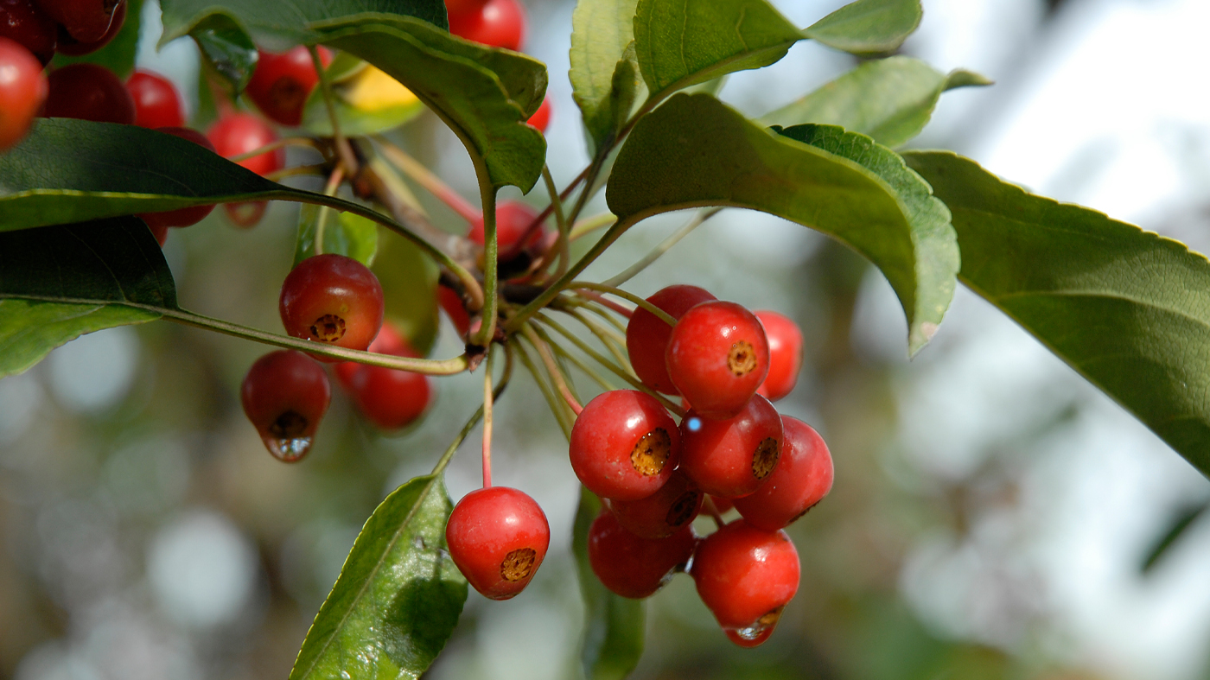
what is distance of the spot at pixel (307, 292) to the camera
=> about 8.8cm
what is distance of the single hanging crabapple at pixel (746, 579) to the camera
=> about 9.0cm
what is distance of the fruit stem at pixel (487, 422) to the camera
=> about 9.1cm
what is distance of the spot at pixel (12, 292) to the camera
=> about 7.4cm
